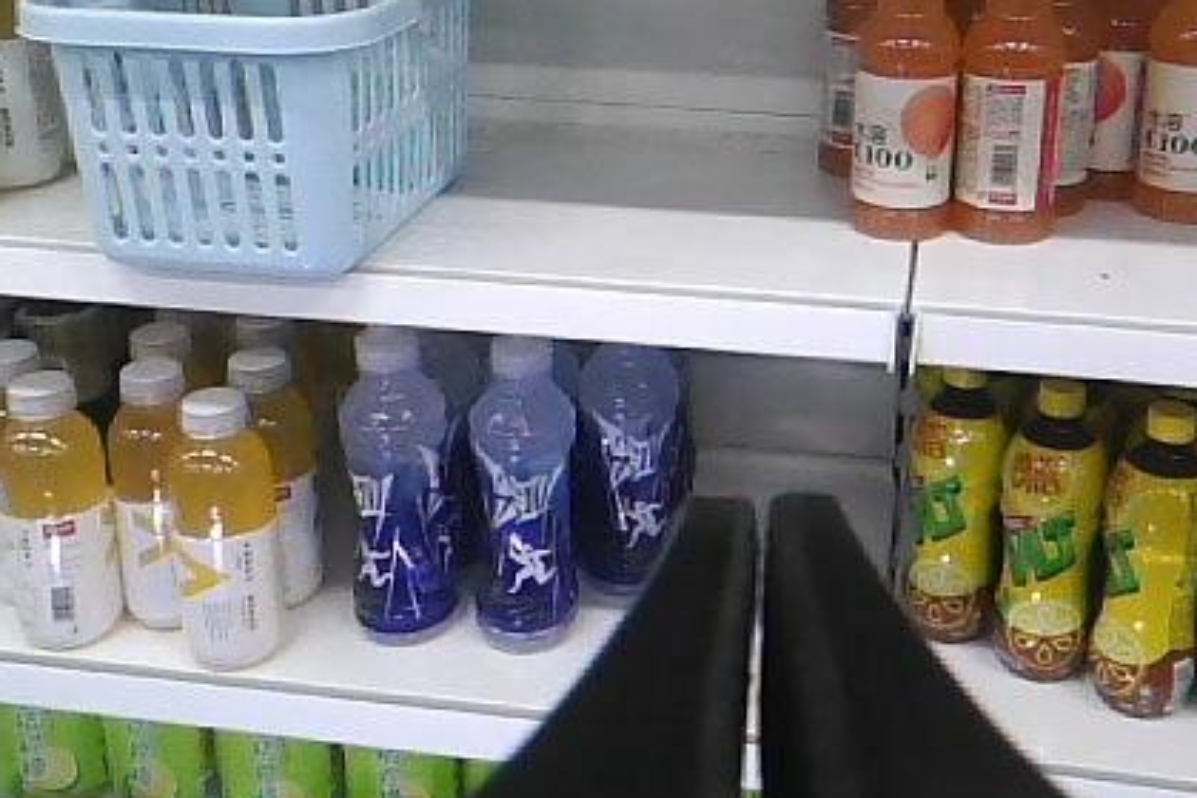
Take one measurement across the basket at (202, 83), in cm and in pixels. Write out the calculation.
Real span ≈ 24.9 cm
Endpoints: (57, 76), (464, 97)
Span in the image = sqrt((464 - 57)^2 + (97 - 76)^2) = 408 px
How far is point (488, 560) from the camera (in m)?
0.950
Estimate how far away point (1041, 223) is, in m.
0.872
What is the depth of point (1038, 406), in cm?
89.7
